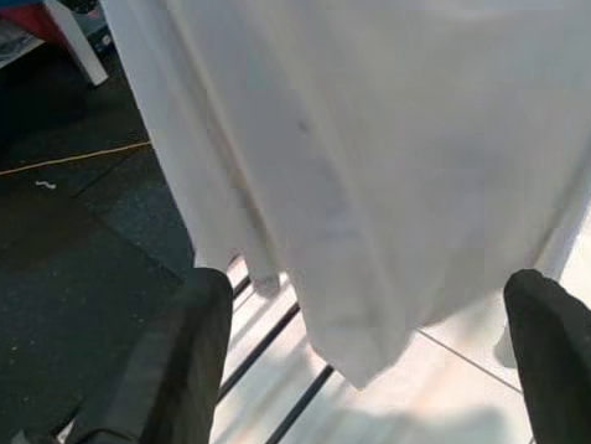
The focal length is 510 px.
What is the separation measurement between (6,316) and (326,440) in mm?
680

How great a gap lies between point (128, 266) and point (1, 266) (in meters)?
0.29

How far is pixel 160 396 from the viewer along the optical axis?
0.07 metres

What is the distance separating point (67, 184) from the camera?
48.48 inches

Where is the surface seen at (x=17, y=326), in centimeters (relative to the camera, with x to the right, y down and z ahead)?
(-53.5, 20.3, 100.4)

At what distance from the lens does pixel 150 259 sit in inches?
41.15

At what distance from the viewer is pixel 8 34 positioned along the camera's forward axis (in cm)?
127.6

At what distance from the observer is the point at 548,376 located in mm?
82

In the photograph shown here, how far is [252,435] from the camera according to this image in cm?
80.8

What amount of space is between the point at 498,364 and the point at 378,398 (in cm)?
20.8

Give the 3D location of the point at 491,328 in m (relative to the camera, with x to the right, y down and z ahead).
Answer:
(0.341, 0.184, 0.847)

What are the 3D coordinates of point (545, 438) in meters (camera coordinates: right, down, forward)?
(0.043, 0.037, 0.083)

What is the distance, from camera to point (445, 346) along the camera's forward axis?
84.1 cm

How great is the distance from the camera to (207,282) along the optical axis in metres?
0.10

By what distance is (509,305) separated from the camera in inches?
4.02
